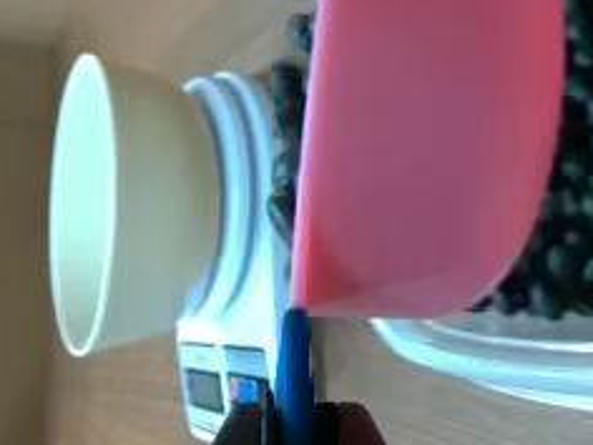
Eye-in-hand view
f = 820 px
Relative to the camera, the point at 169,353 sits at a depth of 643 mm.
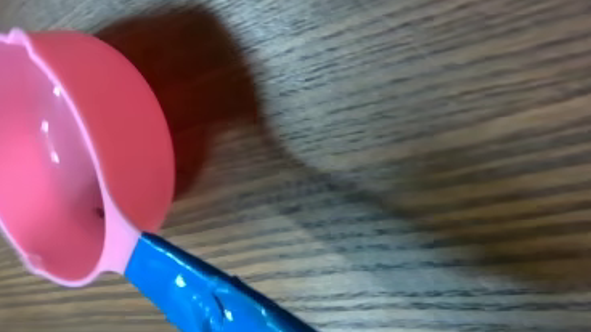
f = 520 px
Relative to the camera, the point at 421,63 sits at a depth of 110 mm.
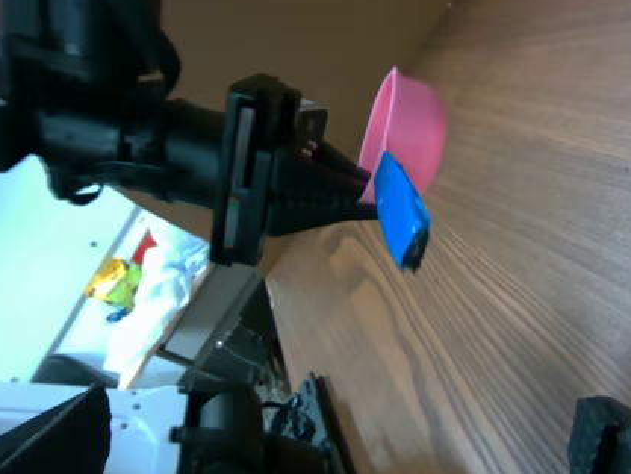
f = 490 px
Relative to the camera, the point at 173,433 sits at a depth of 376 mm.
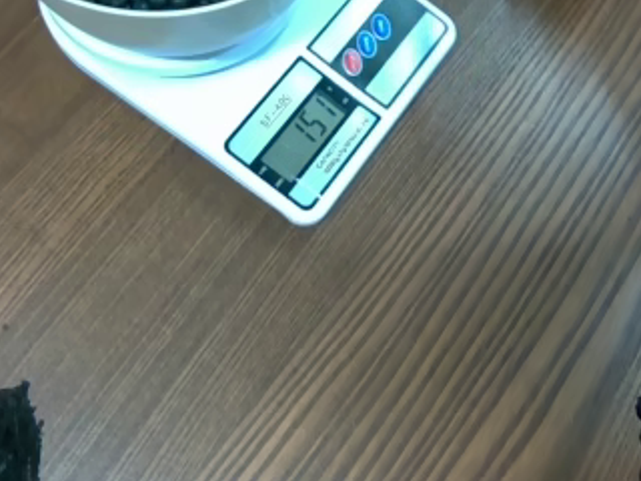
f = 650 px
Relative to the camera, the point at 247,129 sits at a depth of 332 mm.
